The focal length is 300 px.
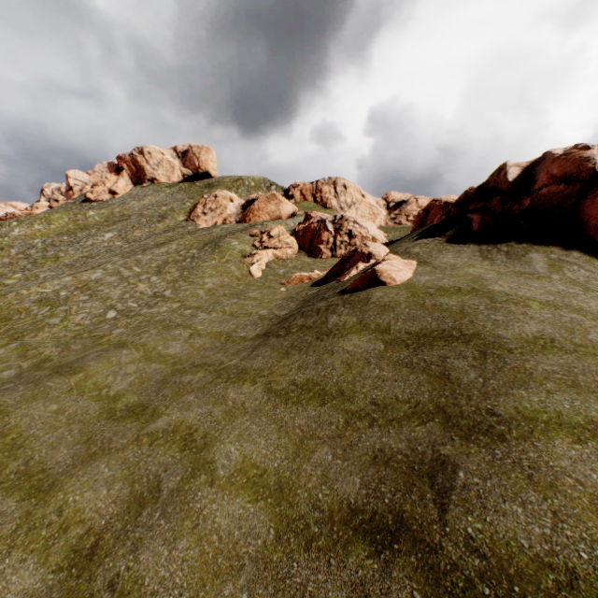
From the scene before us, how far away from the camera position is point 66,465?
367 inches

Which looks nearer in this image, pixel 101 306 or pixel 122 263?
pixel 101 306

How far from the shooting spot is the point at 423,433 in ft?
24.9

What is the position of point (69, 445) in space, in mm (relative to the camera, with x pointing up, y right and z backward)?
(-4986, -7822, -10195)

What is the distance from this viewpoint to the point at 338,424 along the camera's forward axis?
28.7 ft

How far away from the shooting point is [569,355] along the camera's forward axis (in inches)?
328

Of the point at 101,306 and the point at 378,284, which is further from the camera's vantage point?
the point at 101,306

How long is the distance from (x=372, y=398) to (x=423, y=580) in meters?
4.64

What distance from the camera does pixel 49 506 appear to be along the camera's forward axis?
26.3 feet

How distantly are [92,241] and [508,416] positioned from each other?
56952 mm

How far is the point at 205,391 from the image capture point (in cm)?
1159

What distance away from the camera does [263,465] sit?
8109 mm

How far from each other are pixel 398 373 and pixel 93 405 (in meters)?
12.1

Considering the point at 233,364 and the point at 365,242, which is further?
the point at 365,242

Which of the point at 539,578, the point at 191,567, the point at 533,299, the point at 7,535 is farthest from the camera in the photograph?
the point at 533,299

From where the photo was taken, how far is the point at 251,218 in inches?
1853

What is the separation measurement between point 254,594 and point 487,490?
15.7ft

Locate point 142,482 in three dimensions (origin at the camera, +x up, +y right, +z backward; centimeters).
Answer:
(-509, -434, -830)

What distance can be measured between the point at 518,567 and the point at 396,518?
6.35 ft

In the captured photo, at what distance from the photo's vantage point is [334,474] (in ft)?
24.3

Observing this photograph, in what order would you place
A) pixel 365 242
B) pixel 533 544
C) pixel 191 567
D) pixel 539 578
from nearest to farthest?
pixel 539 578 < pixel 533 544 < pixel 191 567 < pixel 365 242

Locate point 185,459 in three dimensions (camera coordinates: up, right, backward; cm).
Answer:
(-466, -330, -869)

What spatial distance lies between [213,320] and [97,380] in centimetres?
759
